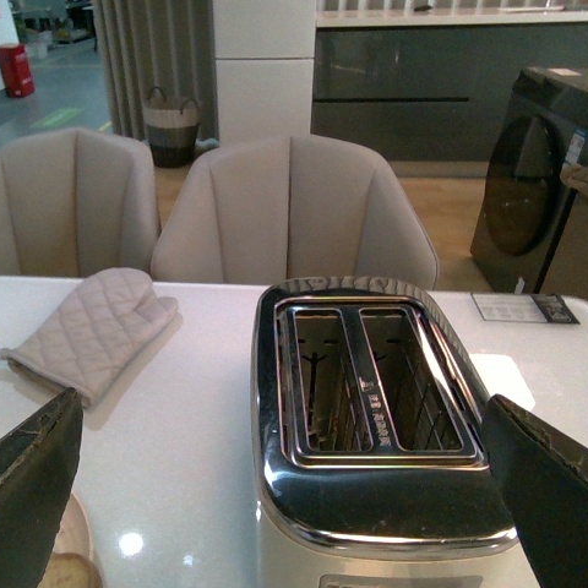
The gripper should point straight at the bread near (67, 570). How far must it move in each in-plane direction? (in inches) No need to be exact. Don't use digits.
Left five inches; down eleven inches
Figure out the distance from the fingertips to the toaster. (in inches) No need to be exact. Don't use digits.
Seven inches
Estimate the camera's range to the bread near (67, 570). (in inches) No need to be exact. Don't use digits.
Fourteen inches
